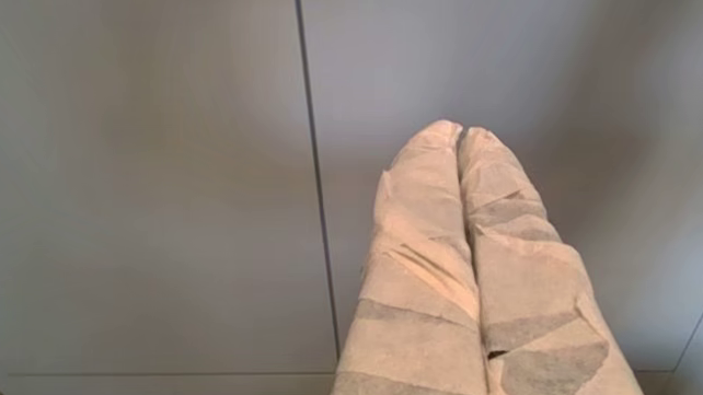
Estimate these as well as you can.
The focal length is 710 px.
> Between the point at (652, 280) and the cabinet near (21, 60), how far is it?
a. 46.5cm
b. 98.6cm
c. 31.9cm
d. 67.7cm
d.
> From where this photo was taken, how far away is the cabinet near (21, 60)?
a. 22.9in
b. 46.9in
a.
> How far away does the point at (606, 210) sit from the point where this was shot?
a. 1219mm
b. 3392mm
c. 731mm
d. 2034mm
c.
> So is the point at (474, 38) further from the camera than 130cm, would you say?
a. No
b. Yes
a.
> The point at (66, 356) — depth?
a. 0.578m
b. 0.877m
b.
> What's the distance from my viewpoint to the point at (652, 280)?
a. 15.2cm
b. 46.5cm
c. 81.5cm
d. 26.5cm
c.
